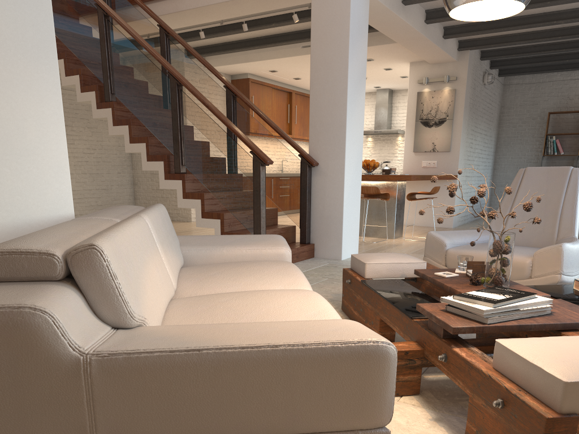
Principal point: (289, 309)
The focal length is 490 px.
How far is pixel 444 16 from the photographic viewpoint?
21.3 ft

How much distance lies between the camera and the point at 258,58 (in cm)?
860

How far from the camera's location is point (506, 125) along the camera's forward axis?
11.0 m

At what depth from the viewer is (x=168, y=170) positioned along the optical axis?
5237mm

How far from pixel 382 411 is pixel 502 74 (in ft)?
36.2

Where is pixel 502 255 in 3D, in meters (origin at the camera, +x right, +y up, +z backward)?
(1.03, 0.26, -2.38)

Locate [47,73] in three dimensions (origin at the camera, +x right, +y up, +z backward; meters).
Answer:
(-1.16, 1.14, -2.38)

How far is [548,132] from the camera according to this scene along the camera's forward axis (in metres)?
10.6

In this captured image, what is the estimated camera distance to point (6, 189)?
7.51ft

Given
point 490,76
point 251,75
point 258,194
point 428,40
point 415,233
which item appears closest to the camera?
point 258,194

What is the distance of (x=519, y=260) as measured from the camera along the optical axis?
318cm

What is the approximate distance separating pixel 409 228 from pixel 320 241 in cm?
375

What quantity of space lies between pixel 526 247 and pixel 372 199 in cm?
401

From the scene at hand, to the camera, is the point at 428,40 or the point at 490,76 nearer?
the point at 428,40

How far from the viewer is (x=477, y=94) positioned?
29.4ft

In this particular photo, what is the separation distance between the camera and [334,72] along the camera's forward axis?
5062 mm

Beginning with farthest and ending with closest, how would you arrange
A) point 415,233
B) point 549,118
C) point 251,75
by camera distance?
point 549,118 > point 251,75 > point 415,233

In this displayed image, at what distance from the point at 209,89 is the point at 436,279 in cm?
436

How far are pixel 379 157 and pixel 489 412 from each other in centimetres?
1128

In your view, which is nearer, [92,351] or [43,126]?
[92,351]

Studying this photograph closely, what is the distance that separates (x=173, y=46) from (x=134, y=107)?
1225 millimetres

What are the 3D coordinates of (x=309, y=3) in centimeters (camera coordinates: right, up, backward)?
(26, 393, -633)
